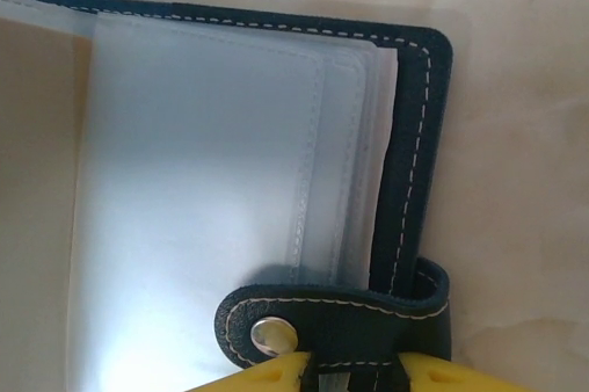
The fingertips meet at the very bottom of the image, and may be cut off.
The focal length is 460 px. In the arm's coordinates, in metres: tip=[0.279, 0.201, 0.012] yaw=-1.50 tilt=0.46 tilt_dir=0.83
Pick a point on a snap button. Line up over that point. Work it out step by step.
Snap button: pixel (273, 335)
Where the gripper would land: (356, 374)
Gap right in the image ≈ -0.013 m
Gap up in the image ≈ 0.011 m
Image right, in the arm's axes = (cos(yaw), sin(yaw)) = (cos(-1.50), sin(-1.50)) = (0.071, -0.997)
Image up, in the arm's axes = (-sin(yaw), cos(yaw)) = (0.997, 0.071)
Move = gap right × image right + gap up × image up = -0.013 × (0.071, -0.997) + 0.011 × (0.997, 0.071) = (0.010, 0.014) m
New position = tip + move = (0.279, 0.201) + (0.010, 0.014) = (0.289, 0.215) m
Distance to move = √(0.010² + 0.014²) = 0.017 m
Lined up to begin with (within 0.02 m)? 0.017 < 0.02, so yes
